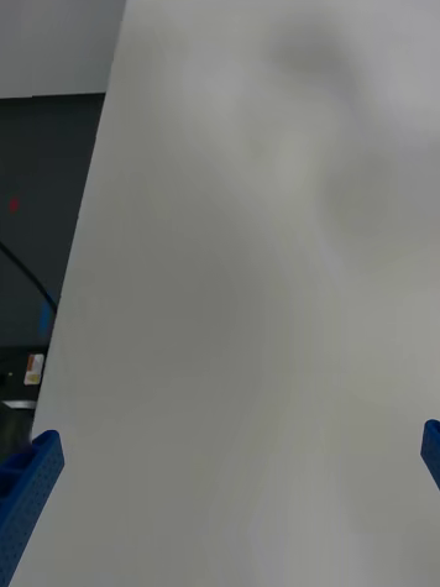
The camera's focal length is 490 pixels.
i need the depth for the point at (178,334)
0.441 m.

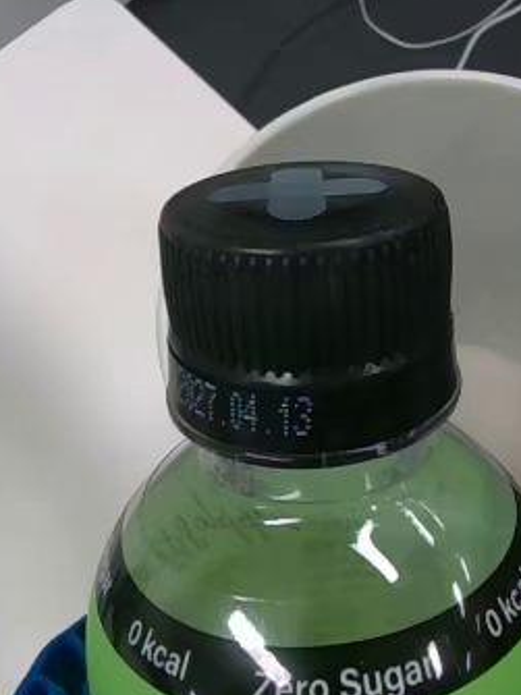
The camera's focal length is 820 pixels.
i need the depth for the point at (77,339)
0.622 m.

